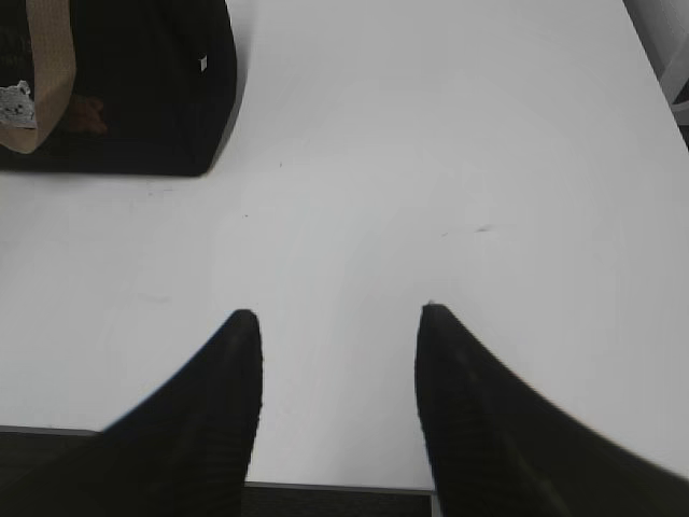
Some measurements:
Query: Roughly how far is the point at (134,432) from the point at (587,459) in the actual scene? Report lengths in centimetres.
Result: 5.9
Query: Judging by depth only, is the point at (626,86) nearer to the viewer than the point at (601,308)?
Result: No.
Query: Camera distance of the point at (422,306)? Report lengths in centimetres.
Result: 36.5
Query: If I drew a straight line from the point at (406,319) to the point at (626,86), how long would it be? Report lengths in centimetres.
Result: 31.2
